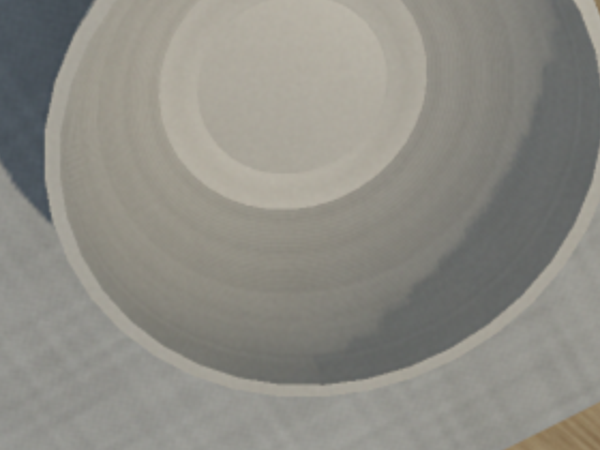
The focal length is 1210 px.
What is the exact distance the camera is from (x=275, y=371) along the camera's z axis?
0.898 feet

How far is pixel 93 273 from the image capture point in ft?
0.822

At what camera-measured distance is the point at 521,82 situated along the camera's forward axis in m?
0.275

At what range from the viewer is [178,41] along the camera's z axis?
0.897ft

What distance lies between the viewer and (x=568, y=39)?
0.845 ft

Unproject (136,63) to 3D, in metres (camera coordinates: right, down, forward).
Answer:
(-0.036, -0.036, 0.268)

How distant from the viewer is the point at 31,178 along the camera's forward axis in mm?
286

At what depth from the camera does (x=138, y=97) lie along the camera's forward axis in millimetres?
273

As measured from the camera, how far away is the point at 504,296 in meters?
0.274
